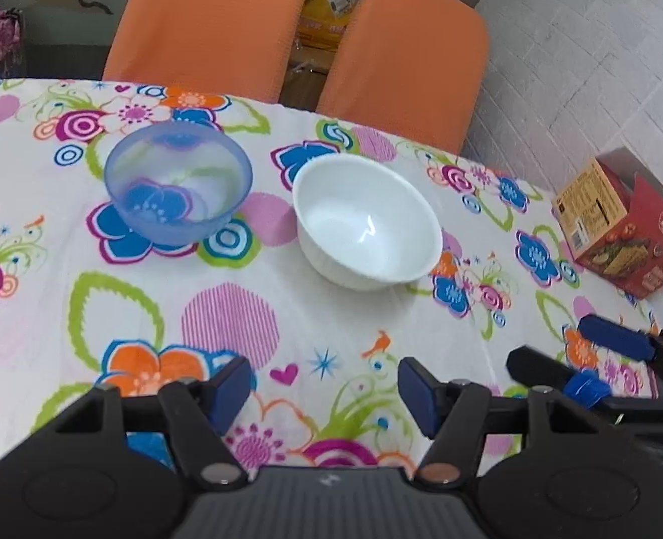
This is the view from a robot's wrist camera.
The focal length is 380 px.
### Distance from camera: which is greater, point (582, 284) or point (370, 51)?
point (370, 51)

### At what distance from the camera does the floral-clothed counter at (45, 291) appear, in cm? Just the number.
18.4

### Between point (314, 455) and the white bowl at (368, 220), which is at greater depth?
white bowl at (368, 220)

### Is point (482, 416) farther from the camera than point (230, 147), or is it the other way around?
point (230, 147)

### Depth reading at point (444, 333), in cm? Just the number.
28.6

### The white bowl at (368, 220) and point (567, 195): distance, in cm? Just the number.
37.3

